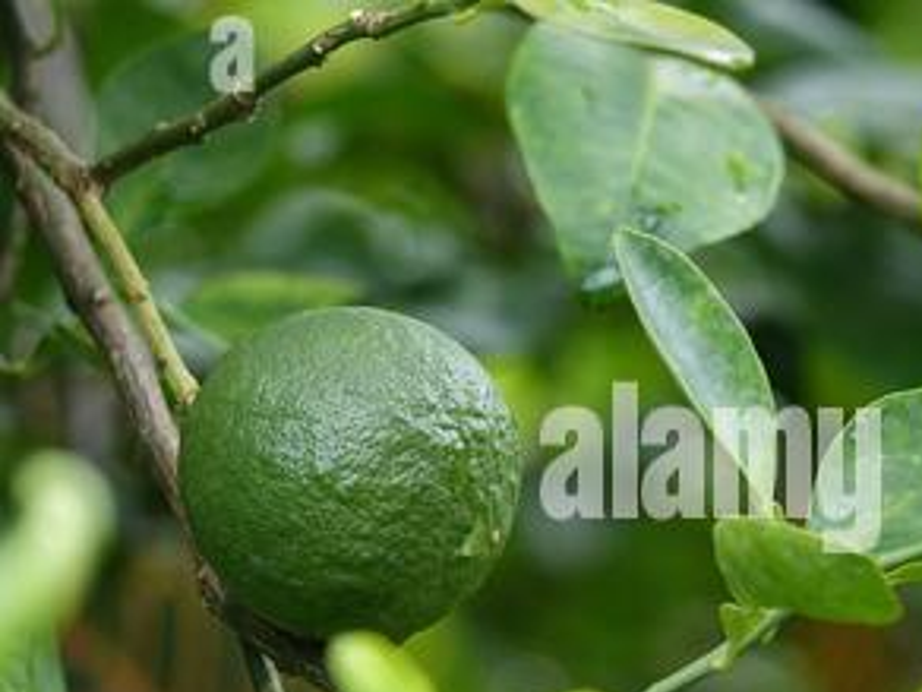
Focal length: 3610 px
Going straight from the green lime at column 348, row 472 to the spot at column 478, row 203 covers 54.0cm.
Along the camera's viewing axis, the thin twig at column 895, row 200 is 83.9cm out.
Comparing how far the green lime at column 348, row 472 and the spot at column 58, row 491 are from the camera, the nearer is the spot at column 58, row 491.
